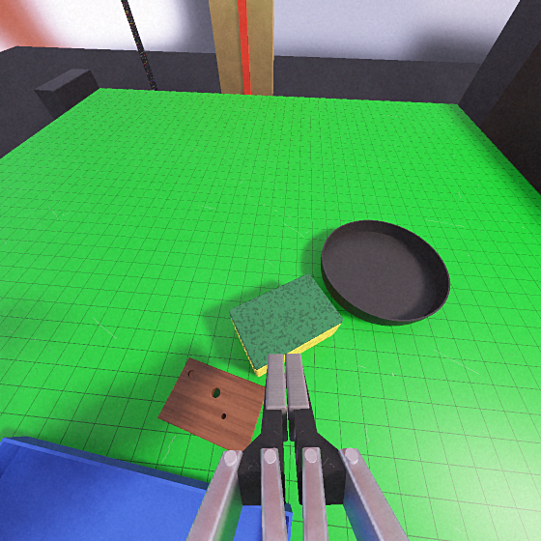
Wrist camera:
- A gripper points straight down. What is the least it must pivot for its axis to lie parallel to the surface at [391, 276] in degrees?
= 90
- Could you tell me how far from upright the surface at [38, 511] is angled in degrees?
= 90
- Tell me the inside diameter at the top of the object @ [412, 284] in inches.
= 5
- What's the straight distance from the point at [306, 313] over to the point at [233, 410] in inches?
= 4
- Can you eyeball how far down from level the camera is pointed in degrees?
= 56
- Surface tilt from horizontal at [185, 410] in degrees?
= 0
